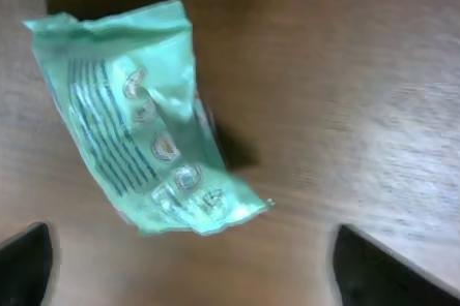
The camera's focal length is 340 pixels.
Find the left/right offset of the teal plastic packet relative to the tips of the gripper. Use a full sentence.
The horizontal offset in the image from the tool tip to the teal plastic packet is 2.6 centimeters to the left.
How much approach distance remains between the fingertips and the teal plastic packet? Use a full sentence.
Depth-wise, along the approach, the teal plastic packet lies in front of the fingers by 4.2 centimeters.
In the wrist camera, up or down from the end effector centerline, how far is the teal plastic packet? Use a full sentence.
The vertical component of the teal plastic packet's offset from the gripper axis, in the wrist image, is 4.2 centimeters up.
